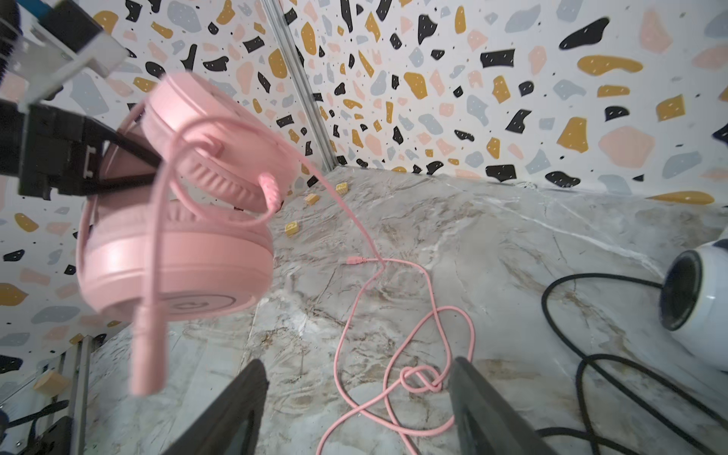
what is distance between the point at (504, 187) and the point at (550, 343)
(in cm)
28.9cm.
Out of the point at (504, 187) and the point at (433, 311), which one is the farther away?
The point at (504, 187).
closest to cam between the point at (625, 126) and the point at (358, 388)?
The point at (358, 388).
